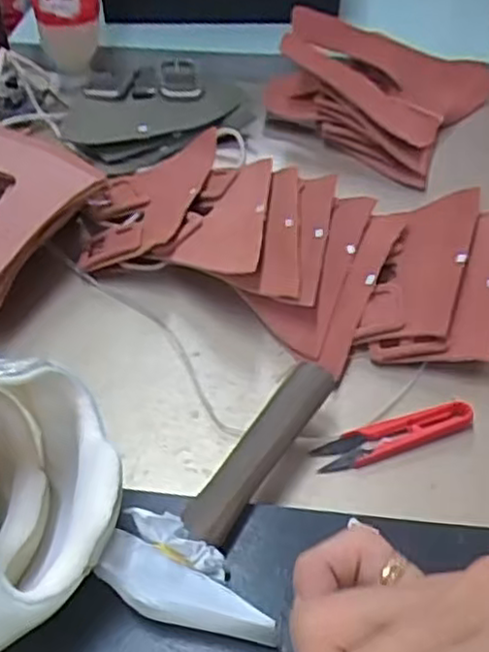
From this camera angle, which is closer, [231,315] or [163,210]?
[231,315]

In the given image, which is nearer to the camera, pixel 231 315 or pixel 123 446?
pixel 123 446

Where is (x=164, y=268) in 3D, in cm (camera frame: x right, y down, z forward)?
(-6.0, -4.1, 54.6)

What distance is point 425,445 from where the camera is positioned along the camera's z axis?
17.06 inches

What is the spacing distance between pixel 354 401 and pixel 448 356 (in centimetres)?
6.9

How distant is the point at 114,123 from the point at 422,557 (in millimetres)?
485

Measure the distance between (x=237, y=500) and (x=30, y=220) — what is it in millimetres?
270

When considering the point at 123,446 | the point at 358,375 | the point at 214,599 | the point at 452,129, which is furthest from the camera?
the point at 452,129

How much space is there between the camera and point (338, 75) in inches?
25.40

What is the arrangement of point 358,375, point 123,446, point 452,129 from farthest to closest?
1. point 452,129
2. point 358,375
3. point 123,446

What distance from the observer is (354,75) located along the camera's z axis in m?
0.654

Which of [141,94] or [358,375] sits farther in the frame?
[141,94]

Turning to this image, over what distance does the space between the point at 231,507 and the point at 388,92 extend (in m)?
0.441

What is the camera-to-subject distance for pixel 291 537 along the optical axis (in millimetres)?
370

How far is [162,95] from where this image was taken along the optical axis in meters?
0.674

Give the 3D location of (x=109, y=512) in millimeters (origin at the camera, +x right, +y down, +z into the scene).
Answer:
(-62, 86, 316)

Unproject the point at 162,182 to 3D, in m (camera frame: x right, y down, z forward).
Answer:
(-0.068, -0.115, 0.607)

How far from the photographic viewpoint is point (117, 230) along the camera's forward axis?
0.568 metres

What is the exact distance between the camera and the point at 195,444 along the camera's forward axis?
17.39 inches

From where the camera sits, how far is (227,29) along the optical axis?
0.768 metres

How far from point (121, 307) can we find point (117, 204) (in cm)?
10.8

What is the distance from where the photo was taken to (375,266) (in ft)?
1.713
